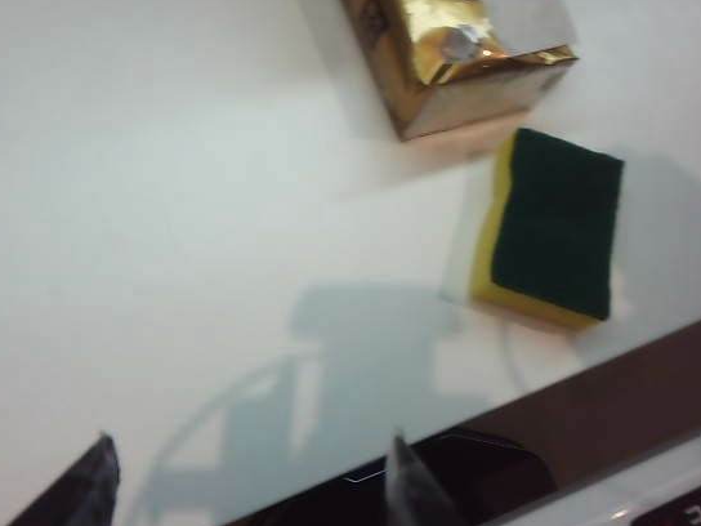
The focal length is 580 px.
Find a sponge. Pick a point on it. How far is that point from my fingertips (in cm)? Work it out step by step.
Where the fingertips would meet: at (251, 459), depth ≈ 9.5 cm
Sponge: at (545, 245), depth ≈ 32.6 cm
Forward = object depth - fingertip depth = 32.6 - 9.5 = 23.1 cm
Right of the fingertips ≈ 14.1 cm
Down from the fingertips ≈ -2.6 cm
Straight-line distance = √(forward² + right² + down²) = √(23.1² + 14.1² + (-2.6)²) = 27.2 cm
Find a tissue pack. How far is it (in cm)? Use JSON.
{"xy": [445, 71], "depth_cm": 31.9}
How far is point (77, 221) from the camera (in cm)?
31.8
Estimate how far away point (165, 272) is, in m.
0.32
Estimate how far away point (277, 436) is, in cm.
29.6
